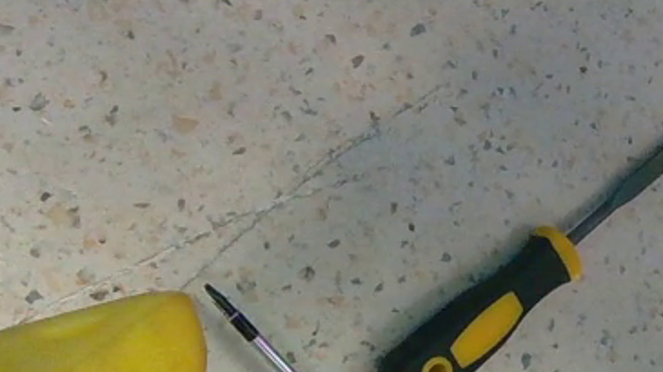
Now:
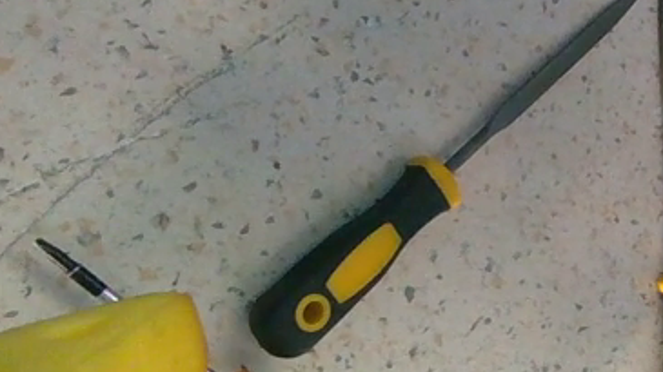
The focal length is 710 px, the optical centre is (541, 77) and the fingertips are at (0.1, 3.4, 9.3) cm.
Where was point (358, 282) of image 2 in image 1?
[480, 348]
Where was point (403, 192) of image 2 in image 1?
[527, 260]
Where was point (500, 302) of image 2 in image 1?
out of view
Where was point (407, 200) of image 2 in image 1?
[530, 269]
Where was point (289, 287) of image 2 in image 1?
[417, 348]
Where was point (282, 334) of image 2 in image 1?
out of view
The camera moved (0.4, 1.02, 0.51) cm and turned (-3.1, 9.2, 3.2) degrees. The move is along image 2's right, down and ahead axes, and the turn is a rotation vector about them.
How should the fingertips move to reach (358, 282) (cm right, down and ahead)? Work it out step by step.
In image 1: (480, 348)
Lens distortion: small
Corrected for the turn = (480, 348) rotated by (3.1, -9.2, -3.2) degrees = (379, 317)
Parallax in y = 317 - 282 = 35 px
Pixels from centre = 317 - 77 = 240 px
Depth = (focal length × move down - pixels from centre × move ahead) / parallax = (710 × 1.02 - 240 × 0.51) / 35 = (724.2 - 122.4) / 35 = 601.8 / 35 = 17.2 cm
Right of the camera = (x - centre x) × depth / focal length = (358 - 541) × 17.2 / 710 = -4.4 cm
Down from the camera = (y - centre y) × depth / focal length = (282 - 77) × 17.2 / 710 = 5.0 cm
Offset = (right, down, depth) - fingertips = (-4.4, 5.0, 17.2) - (0.1, 3.4, 9.3) = (-4.5, 1.6, 7.9) cm
Would the fingertips close on that exact spot? no
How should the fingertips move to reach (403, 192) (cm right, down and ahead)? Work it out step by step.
In image 1: (527, 260)
Lens distortion: small
Corrected for the turn = (527, 260) rotated by (3.1, -9.2, -3.2) degrees = (422, 226)
Parallax in y = 226 - 192 = 34 px
Pixels from centre = 226 - 77 = 149 px
Depth = (focal length × move down - pixels from centre × move ahead) / parallax = (710 × 1.02 - 149 × 0.51) / 34 = (724.2 - 75.99) / 34 = 648.21 / 34 = 19.1 cm
Right of the camera = (x - centre x) × depth / focal length = (403 - 541) × 19.1 / 710 = -3.7 cm
Down from the camera = (y - centre y) × depth / focal length = (192 - 77) × 19.1 / 710 = 3.1 cm
Offset = (right, down, depth) - fingertips = (-3.7, 3.1, 19.1) - (0.1, 3.4, 9.3) = (-3.8, -0.3, 9.8) cm
Would the fingertips close on that exact spot? no
